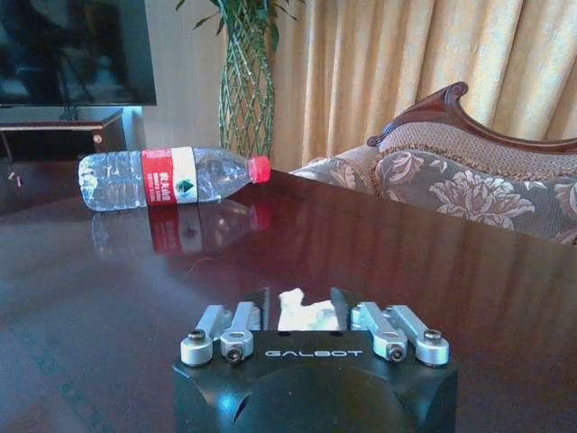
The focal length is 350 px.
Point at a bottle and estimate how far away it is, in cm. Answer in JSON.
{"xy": [119, 180], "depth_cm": 36.8}
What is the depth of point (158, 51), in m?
2.258
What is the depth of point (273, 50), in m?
1.908
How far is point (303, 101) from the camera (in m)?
2.415
